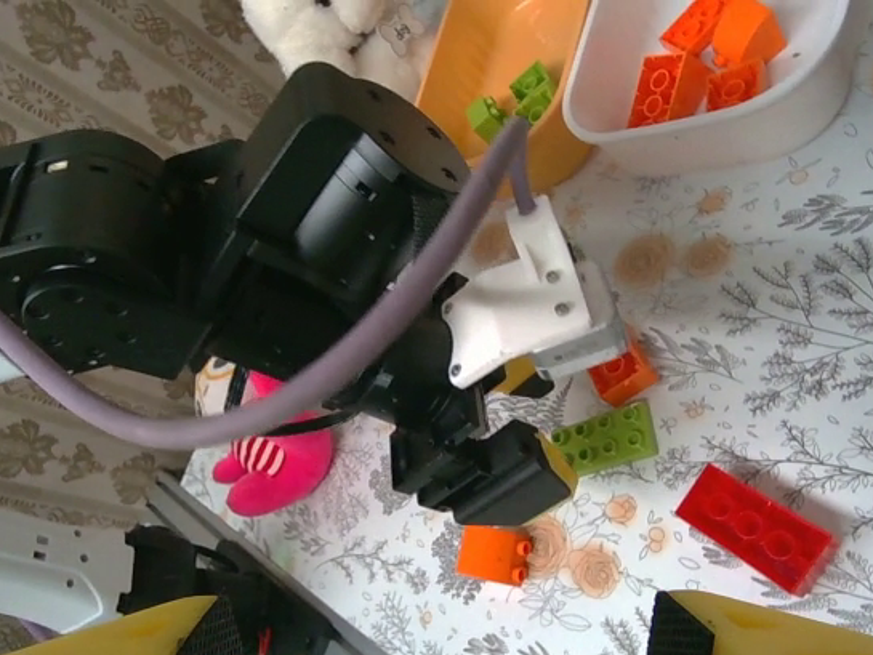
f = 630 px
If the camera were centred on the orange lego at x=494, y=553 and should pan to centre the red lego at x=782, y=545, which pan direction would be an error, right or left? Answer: left
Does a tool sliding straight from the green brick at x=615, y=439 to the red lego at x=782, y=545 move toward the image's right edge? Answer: yes
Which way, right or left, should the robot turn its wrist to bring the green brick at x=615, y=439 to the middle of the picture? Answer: right
